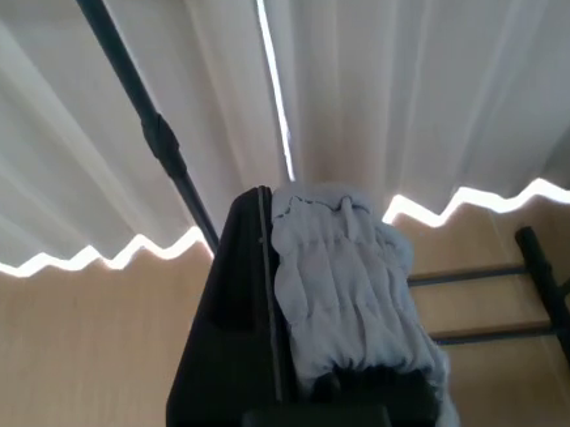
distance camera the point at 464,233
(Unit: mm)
1242

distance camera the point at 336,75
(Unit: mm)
812

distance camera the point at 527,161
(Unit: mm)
1080

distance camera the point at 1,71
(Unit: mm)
709

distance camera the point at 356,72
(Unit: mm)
796

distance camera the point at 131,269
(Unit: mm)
1316

